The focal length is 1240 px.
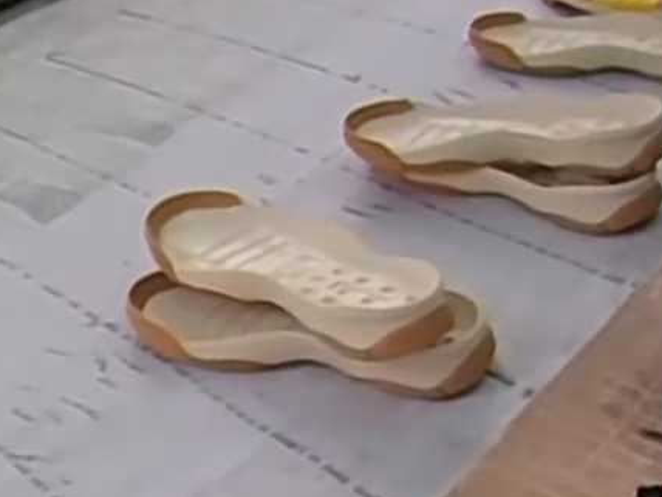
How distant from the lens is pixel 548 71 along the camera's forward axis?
1.13 metres

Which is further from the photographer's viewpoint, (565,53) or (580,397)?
(565,53)

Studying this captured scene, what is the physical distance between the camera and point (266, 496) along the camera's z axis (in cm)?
71.9

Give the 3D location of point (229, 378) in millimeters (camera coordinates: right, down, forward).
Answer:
(-66, 85, 809)

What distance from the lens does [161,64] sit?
123.1cm

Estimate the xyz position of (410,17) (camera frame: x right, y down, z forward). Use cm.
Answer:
(7.9, -23.0, 123.9)

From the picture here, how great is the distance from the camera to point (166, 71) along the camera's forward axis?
3.982ft

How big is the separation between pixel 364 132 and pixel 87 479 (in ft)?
1.23

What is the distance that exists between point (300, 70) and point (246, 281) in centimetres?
42.1

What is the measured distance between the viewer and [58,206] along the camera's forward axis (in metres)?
1.02

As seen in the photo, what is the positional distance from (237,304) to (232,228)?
0.229ft

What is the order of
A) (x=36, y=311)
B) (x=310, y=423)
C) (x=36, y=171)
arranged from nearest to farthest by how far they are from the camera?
(x=310, y=423), (x=36, y=311), (x=36, y=171)

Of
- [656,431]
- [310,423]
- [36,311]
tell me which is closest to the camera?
[656,431]

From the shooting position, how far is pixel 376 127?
0.99 m

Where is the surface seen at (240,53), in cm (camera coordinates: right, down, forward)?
(-9.0, -19.4, 122.7)

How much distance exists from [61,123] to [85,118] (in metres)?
0.02

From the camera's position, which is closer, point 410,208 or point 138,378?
point 138,378

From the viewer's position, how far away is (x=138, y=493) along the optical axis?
0.73m

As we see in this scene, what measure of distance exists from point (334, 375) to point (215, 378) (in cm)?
7.8

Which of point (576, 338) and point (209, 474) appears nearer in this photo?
point (209, 474)

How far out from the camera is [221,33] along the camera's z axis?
127.5cm

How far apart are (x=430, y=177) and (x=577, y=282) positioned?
0.16 metres

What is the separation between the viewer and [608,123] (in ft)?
3.01
